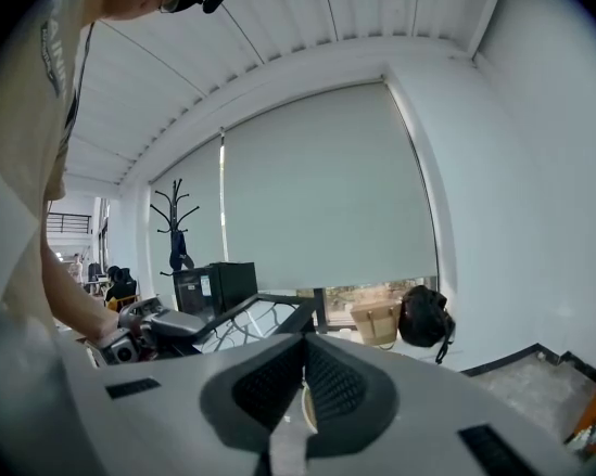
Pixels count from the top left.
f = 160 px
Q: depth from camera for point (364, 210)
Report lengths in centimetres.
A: 107.6 cm
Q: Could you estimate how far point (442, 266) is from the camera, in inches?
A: 33.1 in
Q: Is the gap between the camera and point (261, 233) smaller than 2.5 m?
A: yes
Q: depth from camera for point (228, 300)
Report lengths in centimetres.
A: 81.4 cm
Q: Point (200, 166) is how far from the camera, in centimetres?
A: 167.4 cm
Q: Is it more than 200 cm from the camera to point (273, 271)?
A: no
